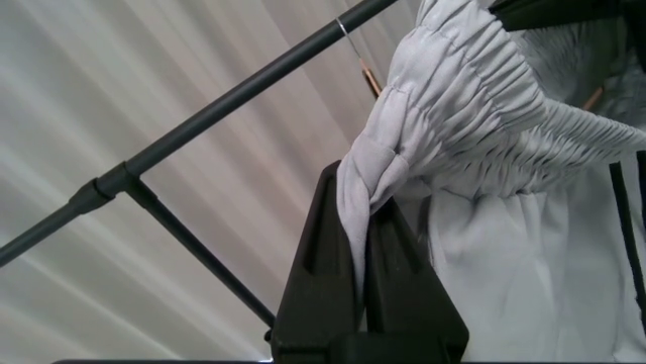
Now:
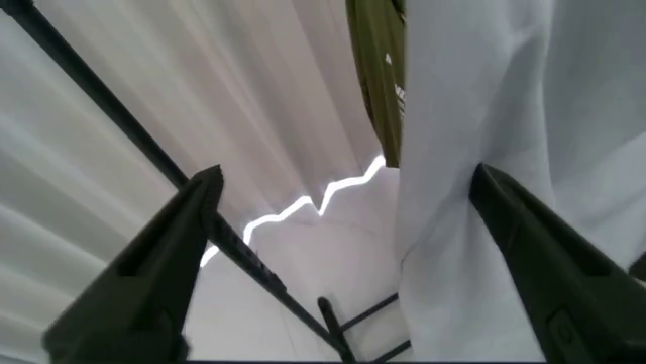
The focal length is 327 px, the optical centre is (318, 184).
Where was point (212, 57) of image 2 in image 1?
[275, 173]
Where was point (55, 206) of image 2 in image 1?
[153, 310]
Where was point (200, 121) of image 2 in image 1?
[268, 227]
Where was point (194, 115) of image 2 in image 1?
[262, 222]
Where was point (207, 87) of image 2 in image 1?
[272, 198]
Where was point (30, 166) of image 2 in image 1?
[138, 278]
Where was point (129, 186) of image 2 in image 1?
[211, 288]
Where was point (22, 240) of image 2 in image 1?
[128, 341]
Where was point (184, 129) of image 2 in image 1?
[255, 235]
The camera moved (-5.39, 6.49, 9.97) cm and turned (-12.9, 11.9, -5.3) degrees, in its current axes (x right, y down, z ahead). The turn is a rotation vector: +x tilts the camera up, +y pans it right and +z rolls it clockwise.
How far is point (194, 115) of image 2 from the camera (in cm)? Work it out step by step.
Same point in image 1: (262, 222)
Lens distortion: small
With the camera's turn undone = (262, 222) rotated by (12.9, -11.9, 5.3) degrees = (188, 139)
Parallax in y = 139 - 115 = 24 px
Pixels from centre = 139 - 184 = -45 px
Depth = (focal length * move down - pixels from centre * move ahead) / parallax = (327 * 6.49 - (-45) * 9.97) / 24 = (2122.23 - (-448.65)) / 24 = 2570.88 / 24 = 107.1 cm
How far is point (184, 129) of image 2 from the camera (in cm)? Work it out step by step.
Same point in image 1: (255, 235)
Lens distortion: small
With the camera's turn undone = (255, 235) rotated by (12.9, -11.9, 5.3) degrees = (180, 152)
Parallax in y = 152 - 129 = 23 px
Pixels from centre = 152 - 184 = -32 px
Depth = (focal length * move down - pixels from centre * move ahead) / parallax = (327 * 6.49 - (-32) * 9.97) / 23 = (2122.23 - (-319.04)) / 23 = 2441.27 / 23 = 106.1 cm
